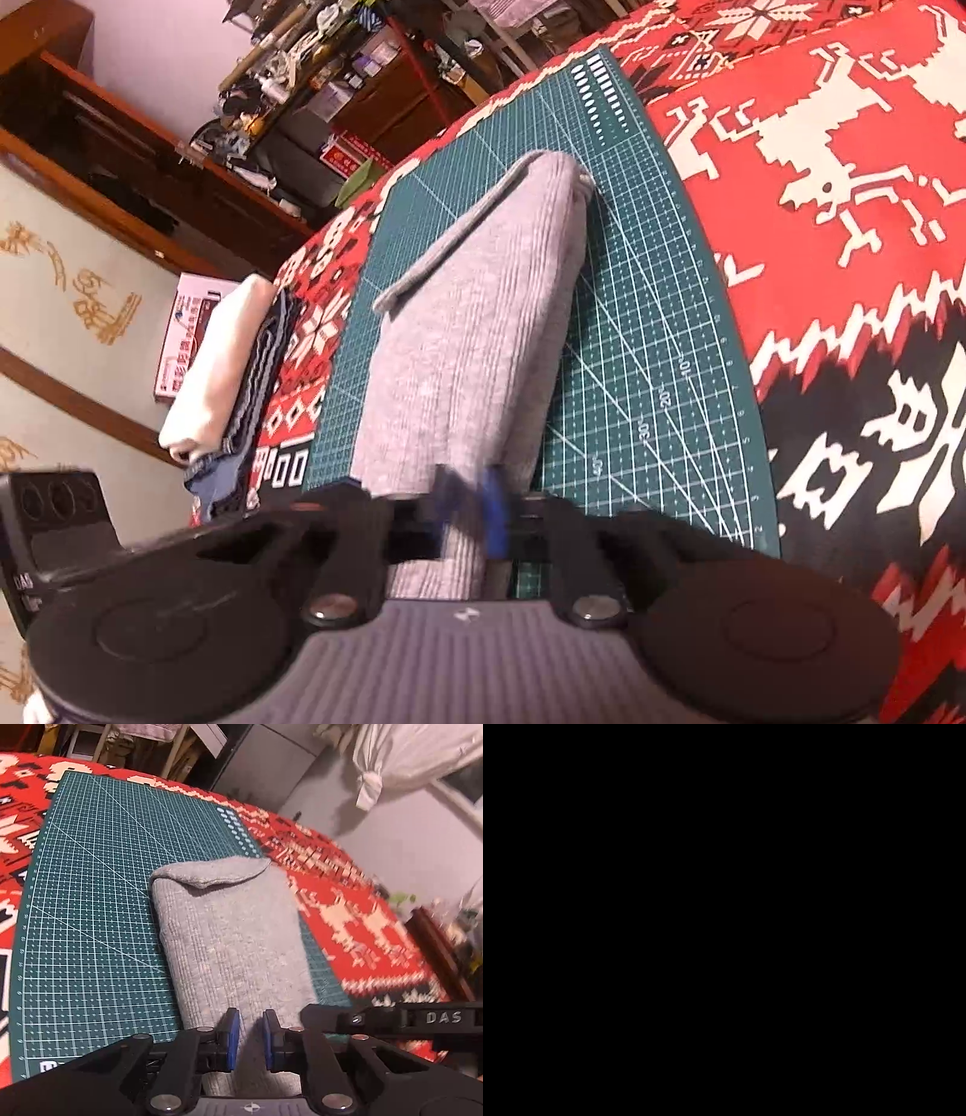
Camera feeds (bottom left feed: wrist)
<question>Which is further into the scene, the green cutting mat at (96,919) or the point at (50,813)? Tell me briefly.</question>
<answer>I think the point at (50,813).</answer>
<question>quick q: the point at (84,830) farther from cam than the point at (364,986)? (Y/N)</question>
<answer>N.</answer>
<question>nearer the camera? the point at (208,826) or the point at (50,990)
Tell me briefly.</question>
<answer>It looks like the point at (50,990) is nearer.</answer>
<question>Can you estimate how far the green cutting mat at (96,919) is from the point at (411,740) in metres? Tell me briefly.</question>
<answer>The distance is about 1.608m.</answer>
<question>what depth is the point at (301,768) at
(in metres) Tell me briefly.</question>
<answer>It's 1.636m away.</answer>
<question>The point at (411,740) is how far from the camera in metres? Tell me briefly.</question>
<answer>It's 1.088m away.</answer>
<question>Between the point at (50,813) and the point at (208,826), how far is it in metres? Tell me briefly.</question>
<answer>0.212m or so.</answer>
